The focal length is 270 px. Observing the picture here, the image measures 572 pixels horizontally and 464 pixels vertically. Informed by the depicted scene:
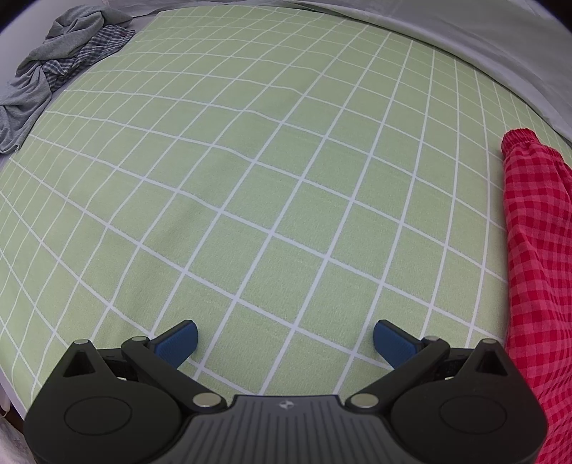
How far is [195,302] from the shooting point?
0.491ft

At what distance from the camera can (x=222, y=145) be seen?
18.7 cm

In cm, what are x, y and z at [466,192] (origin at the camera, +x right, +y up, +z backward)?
(14.8, 5.5, -17.6)

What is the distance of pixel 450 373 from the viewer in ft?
0.26

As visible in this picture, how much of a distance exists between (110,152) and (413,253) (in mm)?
261

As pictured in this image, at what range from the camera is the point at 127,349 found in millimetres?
80

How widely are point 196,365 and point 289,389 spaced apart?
0.05 metres

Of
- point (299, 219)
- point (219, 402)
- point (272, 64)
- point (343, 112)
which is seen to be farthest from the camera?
point (272, 64)

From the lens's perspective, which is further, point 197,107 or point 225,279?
point 197,107

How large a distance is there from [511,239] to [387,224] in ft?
0.36

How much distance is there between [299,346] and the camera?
0.466 feet

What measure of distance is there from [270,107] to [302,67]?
79 millimetres

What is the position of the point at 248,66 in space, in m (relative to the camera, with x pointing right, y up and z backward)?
(-0.039, 0.204, -0.226)

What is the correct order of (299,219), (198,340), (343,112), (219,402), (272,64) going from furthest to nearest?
1. (272,64)
2. (343,112)
3. (299,219)
4. (198,340)
5. (219,402)

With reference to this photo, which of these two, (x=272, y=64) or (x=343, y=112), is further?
(x=272, y=64)

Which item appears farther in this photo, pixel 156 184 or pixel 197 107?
pixel 197 107

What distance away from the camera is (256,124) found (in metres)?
0.19

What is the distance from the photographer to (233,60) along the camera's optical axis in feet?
0.76

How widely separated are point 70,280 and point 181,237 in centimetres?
9.8

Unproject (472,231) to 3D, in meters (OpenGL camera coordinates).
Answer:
(0.141, 0.021, -0.165)

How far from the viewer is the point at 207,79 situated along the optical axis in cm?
22.0

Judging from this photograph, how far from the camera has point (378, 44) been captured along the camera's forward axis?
25.5cm

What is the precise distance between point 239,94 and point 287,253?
162 mm
